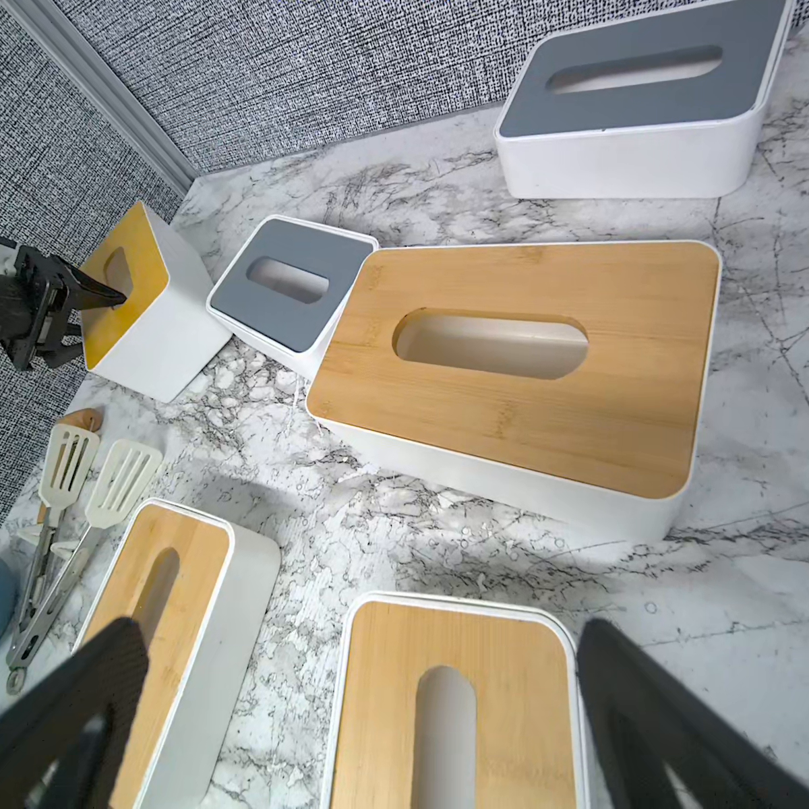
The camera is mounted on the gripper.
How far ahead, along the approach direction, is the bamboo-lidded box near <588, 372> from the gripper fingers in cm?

14.3

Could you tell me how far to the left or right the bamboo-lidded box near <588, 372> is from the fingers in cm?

right 11.0

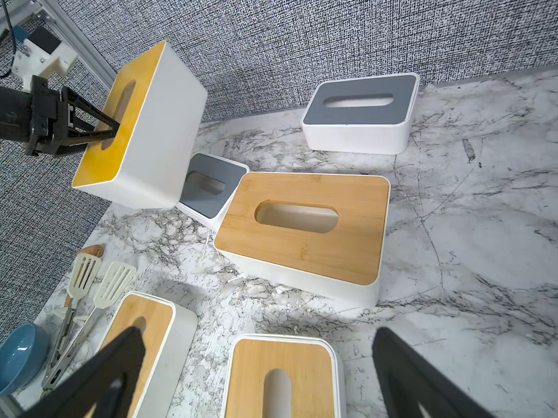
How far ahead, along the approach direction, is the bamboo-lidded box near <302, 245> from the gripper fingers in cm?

17.2

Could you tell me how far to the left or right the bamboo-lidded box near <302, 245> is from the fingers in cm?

right 4.9

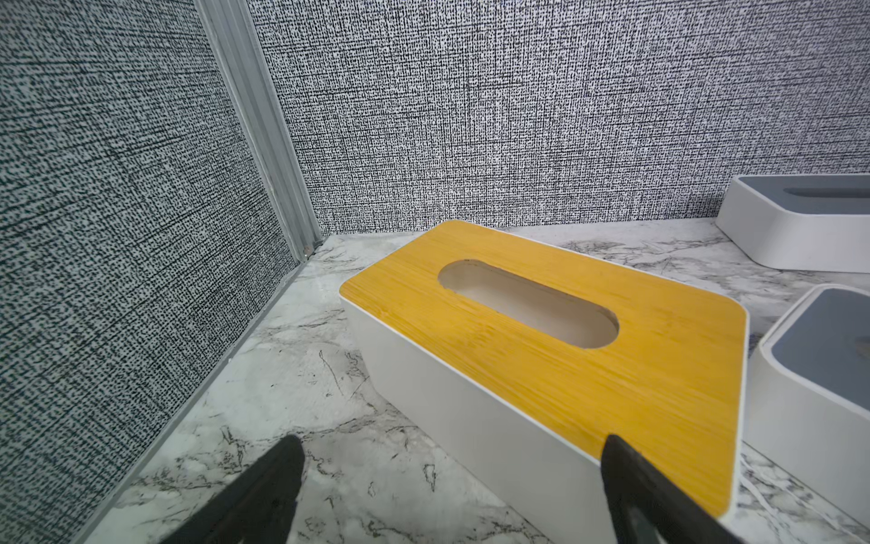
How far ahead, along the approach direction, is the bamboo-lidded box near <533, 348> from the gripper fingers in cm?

5.4

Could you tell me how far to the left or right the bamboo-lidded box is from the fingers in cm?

right 4.3

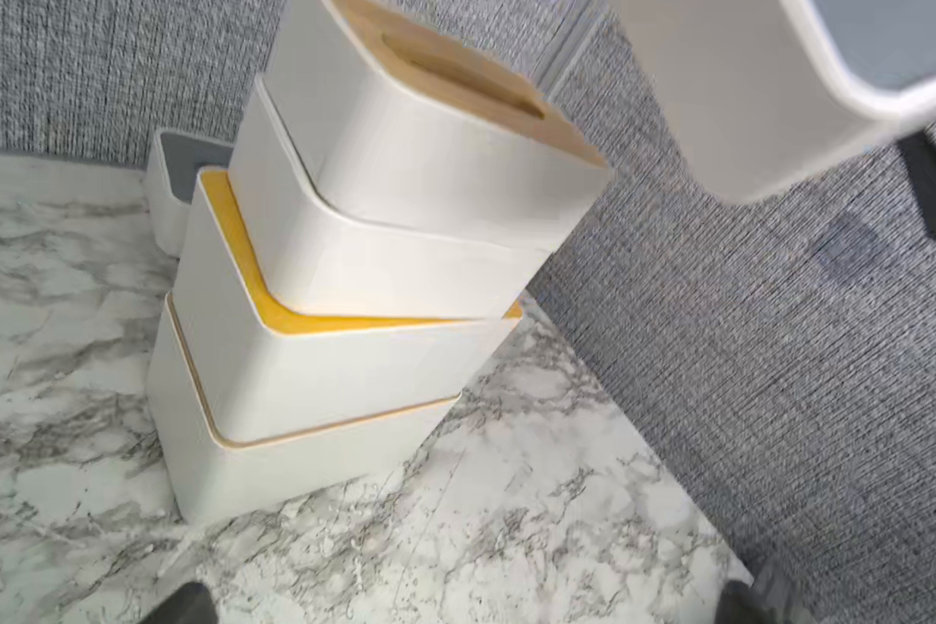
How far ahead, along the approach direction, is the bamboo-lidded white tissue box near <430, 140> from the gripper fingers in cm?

16.5

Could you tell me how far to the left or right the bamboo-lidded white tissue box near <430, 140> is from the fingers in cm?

left 1.0

